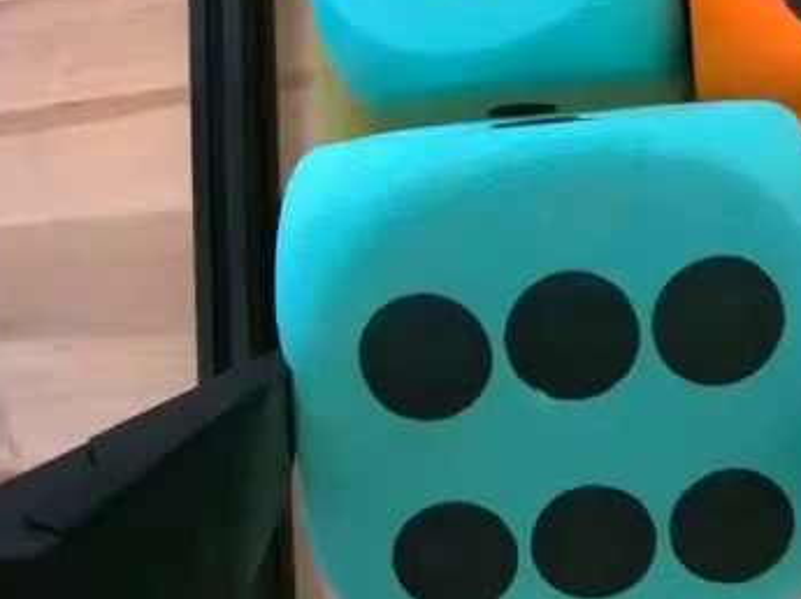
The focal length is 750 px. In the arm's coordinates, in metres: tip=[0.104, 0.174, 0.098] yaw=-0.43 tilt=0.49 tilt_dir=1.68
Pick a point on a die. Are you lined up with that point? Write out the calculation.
Die: pixel (574, 323)
Spot straight below the gripper: (575, 376)
Gap right in the picture ≈ 0.002 m
Gap up in the picture ≈ 0.008 m
Picture right, in the arm's axes = (cos(yaw), sin(yaw)) = (cos(-0.43), sin(-0.43)) = (0.909, -0.417)
Picture up, in the arm's axes = (-sin(yaw), cos(yaw)) = (0.417, 0.909)
Move = gap right * picture right + gap up * picture up = 0.002 * (0.909, -0.417) + 0.008 * (0.417, 0.909) = (0.005, 0.006) m
New position = tip + move = (0.104, 0.174) + (0.005, 0.006) = (0.109, 0.180) m
Distance to move = sqrt(0.005^2 + 0.006^2) = 0.008 m
Lined up (within 0.02 m)? 0.008 < 0.02, so yes
